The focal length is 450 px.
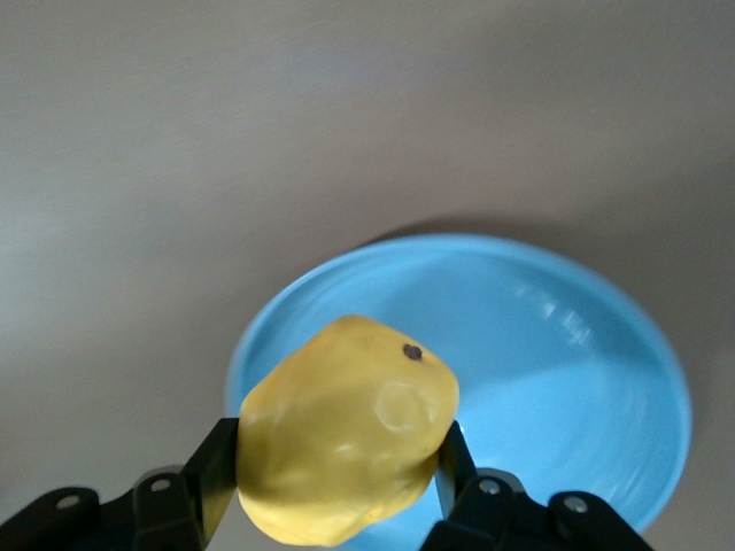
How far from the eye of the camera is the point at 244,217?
7.65 inches

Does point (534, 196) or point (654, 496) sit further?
point (654, 496)

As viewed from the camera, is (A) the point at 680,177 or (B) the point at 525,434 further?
(B) the point at 525,434

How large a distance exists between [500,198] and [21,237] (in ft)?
0.759

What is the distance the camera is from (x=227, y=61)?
168 millimetres

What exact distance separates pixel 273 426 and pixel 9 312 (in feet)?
0.686

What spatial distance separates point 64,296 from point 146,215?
0.076 m

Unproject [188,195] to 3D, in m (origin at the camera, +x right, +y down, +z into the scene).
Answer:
(-0.080, -0.036, 0.195)

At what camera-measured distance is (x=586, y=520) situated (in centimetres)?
9.7

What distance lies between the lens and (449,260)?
17.6 cm

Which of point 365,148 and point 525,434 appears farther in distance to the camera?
point 525,434

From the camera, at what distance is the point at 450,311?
187 millimetres

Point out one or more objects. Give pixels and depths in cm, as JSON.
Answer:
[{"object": "potato", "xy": [346, 441], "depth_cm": 12.4}, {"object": "plate", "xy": [551, 380], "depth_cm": 19.3}]

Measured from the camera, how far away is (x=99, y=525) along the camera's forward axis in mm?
104

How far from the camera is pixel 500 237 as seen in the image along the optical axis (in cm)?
17.6

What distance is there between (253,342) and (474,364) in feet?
0.322

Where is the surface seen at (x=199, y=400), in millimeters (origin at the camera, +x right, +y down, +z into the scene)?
(-95, 68, 245)

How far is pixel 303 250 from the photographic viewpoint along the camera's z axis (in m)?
0.196
